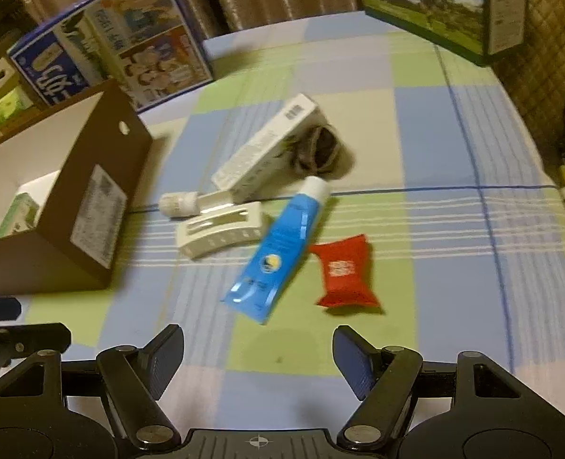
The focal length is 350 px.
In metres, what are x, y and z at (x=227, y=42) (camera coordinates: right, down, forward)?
(-0.104, -0.374, 0.634)

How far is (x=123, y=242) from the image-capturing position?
1.271ft

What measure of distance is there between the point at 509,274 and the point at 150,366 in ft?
0.911

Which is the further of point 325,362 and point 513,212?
point 513,212

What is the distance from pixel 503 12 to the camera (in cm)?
34.5

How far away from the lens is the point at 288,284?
30.2 centimetres

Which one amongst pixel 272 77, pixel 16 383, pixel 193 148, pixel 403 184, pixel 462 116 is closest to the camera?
pixel 16 383

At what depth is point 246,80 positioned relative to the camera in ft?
1.705

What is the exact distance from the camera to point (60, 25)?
15.23 inches

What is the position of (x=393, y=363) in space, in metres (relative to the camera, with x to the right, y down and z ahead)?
(0.030, 0.035, 0.085)

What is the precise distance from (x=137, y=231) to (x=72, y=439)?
373 millimetres

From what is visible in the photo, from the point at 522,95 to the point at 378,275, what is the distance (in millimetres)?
585

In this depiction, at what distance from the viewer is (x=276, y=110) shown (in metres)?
0.452

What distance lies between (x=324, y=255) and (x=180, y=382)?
0.160 meters

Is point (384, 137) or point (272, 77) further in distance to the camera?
point (272, 77)

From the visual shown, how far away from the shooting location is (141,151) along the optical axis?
457mm

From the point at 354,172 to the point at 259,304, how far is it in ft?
0.545

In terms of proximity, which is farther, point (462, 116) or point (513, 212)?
point (462, 116)

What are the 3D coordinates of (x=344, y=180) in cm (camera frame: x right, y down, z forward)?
(6.2, -4.9, 35.4)

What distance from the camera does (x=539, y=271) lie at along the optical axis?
0.243 m

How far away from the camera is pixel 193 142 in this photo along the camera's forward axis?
0.460 m

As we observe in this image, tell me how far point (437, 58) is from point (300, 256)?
37.1 cm

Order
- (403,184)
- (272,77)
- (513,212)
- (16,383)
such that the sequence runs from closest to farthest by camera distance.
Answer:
(16,383) → (513,212) → (403,184) → (272,77)
